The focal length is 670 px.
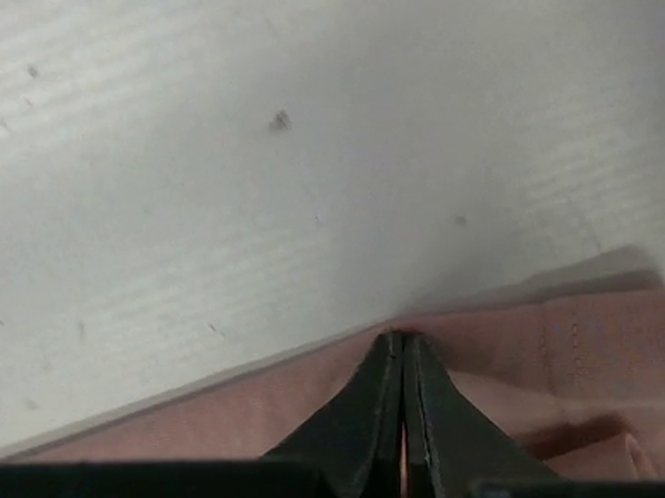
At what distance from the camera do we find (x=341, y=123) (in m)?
0.13

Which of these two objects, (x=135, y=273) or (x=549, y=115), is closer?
(x=549, y=115)

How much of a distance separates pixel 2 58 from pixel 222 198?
1.85 inches

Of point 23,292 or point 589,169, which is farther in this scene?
point 23,292

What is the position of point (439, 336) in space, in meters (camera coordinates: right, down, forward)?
(0.023, 0.019, 0.145)

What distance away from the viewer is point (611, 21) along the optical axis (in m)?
0.11

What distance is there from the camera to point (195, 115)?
0.13m

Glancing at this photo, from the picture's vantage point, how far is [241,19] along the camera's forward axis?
12.3 centimetres

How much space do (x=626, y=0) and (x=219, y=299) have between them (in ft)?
0.33

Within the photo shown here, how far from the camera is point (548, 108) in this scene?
122mm

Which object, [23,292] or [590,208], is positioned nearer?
[590,208]

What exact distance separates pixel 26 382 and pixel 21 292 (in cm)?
2.6

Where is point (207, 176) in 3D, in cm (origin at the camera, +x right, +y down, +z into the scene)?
(-2.5, -1.4, 13.8)

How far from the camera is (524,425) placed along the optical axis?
0.484ft

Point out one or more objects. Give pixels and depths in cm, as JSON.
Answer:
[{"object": "salmon shirt", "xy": [601, 343], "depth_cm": 13.8}]

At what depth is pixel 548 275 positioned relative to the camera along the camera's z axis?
0.449 feet

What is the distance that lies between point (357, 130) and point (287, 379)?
6.2 centimetres

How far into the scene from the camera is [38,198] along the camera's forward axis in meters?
0.14
